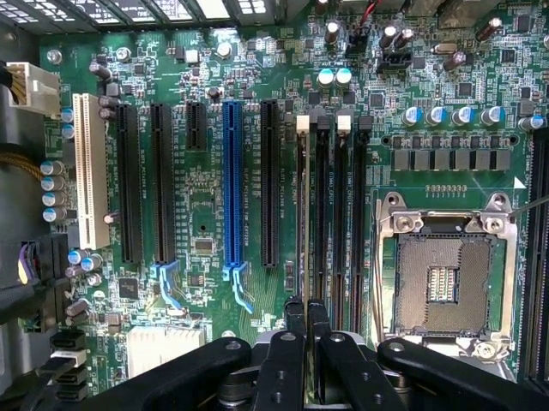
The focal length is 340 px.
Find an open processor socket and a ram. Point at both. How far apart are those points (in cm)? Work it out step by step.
Open processor socket: pixel (446, 278), depth ≈ 18.5 cm
Ram: pixel (304, 213), depth ≈ 18.8 cm
Offset across the image ≈ 8.6 cm
Depth offset = 18.8 - 18.5 = 0.3 cm
Straight-line distance = √(offset across the image² + depth offset²) = √(8.6² + 0.3²) = 8.6 cm
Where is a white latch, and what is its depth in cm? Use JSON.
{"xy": [302, 122], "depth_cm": 16.8}
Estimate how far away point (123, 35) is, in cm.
19.0
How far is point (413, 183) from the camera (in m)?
0.183
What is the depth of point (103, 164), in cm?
19.3
